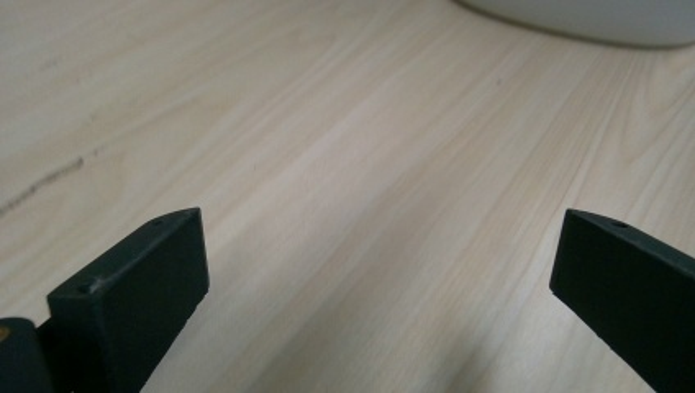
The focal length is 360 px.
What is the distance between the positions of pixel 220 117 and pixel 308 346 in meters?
0.121

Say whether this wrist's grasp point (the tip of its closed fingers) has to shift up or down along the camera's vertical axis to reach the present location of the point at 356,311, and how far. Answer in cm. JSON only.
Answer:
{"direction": "down", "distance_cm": 3.5}

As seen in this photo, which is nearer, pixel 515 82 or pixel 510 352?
pixel 510 352

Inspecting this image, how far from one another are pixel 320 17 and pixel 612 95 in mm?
176

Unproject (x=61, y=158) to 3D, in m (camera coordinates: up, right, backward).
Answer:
(0.018, -0.136, -0.167)

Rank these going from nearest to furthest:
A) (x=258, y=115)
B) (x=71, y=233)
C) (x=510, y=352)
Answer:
(x=510, y=352), (x=71, y=233), (x=258, y=115)

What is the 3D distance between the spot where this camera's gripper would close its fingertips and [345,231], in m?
0.037

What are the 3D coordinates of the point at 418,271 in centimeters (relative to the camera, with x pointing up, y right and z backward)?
(-2.9, 2.8, -13.9)

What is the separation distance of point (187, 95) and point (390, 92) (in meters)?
0.109

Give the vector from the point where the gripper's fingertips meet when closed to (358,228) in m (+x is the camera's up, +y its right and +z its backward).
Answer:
(-0.006, -0.005, -0.035)

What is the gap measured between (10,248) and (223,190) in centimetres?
8.6

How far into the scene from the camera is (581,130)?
7.02 inches

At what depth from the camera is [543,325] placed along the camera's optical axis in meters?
0.128

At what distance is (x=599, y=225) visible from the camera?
79 millimetres

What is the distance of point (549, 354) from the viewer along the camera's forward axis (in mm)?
123

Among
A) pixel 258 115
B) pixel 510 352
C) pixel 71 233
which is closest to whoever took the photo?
pixel 510 352

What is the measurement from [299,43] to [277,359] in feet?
0.574

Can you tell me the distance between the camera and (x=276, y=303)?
0.434 feet

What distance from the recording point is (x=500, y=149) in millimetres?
171

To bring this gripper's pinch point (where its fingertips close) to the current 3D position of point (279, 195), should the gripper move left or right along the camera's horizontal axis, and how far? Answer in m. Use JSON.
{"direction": "left", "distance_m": 0.040}

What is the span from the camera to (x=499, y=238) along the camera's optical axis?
0.147 meters

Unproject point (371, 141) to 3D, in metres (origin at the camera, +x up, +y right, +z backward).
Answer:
(0.027, 0.011, -0.174)

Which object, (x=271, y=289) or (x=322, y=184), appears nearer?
(x=271, y=289)

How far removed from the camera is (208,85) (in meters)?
0.194

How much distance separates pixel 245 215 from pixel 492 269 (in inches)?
4.08

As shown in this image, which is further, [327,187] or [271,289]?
[327,187]

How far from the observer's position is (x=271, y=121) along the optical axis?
181 millimetres
